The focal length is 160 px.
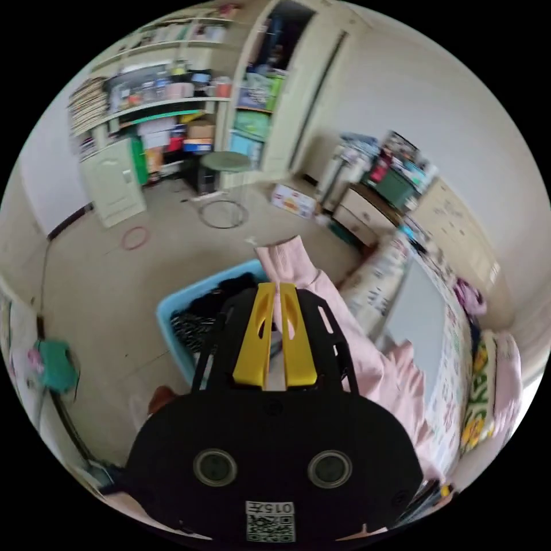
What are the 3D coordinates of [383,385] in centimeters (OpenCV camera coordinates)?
(32.6, 32.1, 36.4)

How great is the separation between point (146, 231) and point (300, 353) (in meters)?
1.507

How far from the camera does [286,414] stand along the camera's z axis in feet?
0.142

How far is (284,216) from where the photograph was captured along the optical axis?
4.982 feet

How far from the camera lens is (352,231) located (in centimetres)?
145.6

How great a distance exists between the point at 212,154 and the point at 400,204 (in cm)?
168.1

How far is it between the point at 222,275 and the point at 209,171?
112.2 centimetres

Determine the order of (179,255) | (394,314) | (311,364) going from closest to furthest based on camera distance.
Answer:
(311,364)
(394,314)
(179,255)

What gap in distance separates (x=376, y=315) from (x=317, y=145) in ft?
7.495

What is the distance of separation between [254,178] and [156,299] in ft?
5.394

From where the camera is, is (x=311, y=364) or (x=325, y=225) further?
(x=325, y=225)

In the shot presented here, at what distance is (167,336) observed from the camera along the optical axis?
0.522 m

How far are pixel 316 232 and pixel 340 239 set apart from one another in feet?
0.923

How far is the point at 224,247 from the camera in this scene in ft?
3.734

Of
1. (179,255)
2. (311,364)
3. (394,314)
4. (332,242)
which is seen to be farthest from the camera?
(332,242)

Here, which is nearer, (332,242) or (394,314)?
(394,314)

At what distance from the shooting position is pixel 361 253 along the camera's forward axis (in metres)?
1.497

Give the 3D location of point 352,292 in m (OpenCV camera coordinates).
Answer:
(0.301, 0.046, 0.600)

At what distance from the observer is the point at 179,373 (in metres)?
0.665

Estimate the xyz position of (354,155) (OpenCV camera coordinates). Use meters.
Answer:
(0.695, -1.115, 1.079)

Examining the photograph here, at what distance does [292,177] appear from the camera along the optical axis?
6.604 ft

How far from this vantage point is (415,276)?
77.7 centimetres
